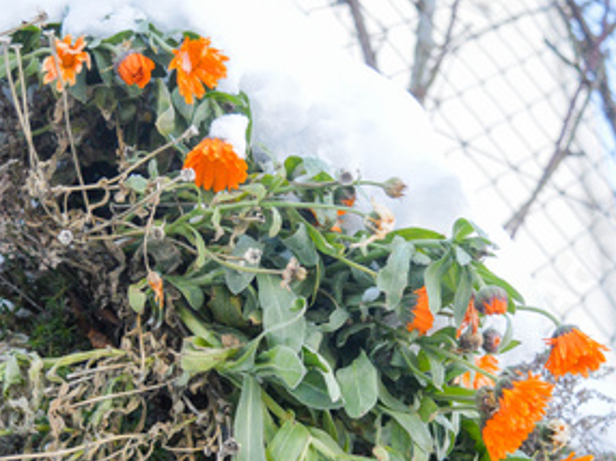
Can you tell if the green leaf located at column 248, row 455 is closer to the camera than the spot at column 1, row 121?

Yes

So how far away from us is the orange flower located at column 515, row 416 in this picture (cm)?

Somewhere near 81.1 centimeters.

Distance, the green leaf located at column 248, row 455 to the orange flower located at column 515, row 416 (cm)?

About 21.0 centimeters apart.

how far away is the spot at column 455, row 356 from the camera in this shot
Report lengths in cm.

Estimated at 87.8 centimeters.

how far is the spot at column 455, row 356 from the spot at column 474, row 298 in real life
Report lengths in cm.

Close to 6.7 centimeters.

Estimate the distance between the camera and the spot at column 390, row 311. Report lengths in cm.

The spot at column 390, row 311 sits about 88.7 centimeters away.

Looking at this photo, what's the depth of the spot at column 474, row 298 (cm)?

Estimated at 83.4 centimeters.

